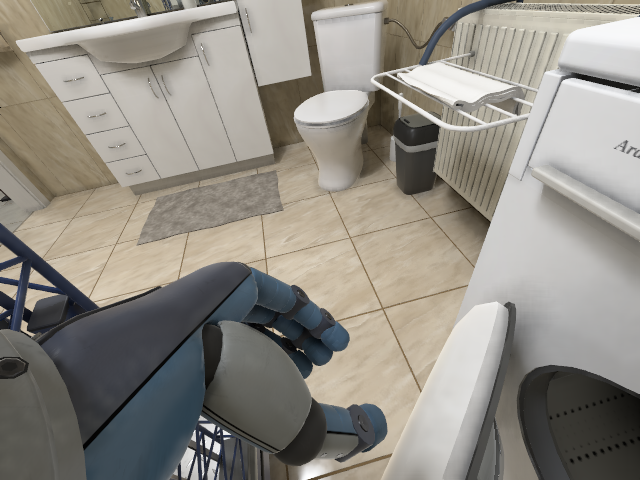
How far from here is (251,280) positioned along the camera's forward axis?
11.1cm

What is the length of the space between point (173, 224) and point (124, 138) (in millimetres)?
587

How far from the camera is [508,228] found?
0.35 m

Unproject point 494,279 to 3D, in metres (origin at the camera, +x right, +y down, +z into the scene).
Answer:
(0.249, 0.056, 0.397)

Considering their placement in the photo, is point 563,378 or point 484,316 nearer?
point 484,316

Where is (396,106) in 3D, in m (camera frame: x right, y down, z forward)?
(0.518, -0.904, 1.883)

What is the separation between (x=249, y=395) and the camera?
0.07m

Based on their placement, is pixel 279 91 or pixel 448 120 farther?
pixel 279 91

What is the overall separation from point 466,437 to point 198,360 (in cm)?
17.1

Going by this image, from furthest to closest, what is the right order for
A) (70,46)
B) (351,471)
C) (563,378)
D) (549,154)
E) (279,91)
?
1. (279,91)
2. (70,46)
3. (351,471)
4. (563,378)
5. (549,154)

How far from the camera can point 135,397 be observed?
0.05 metres

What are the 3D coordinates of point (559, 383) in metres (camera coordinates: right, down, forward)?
(0.433, 0.259, 0.502)

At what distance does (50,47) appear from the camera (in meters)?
1.28

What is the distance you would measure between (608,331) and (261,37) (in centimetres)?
176.9

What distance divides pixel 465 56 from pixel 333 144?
0.64 m

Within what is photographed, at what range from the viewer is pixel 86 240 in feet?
5.19

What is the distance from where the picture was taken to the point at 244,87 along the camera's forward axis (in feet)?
5.17

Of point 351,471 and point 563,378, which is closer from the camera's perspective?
point 563,378

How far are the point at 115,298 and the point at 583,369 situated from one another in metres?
1.50

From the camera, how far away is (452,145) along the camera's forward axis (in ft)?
3.62

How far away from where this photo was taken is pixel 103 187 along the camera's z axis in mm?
2067

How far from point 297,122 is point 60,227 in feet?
5.34

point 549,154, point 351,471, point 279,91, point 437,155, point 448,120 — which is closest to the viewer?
point 549,154
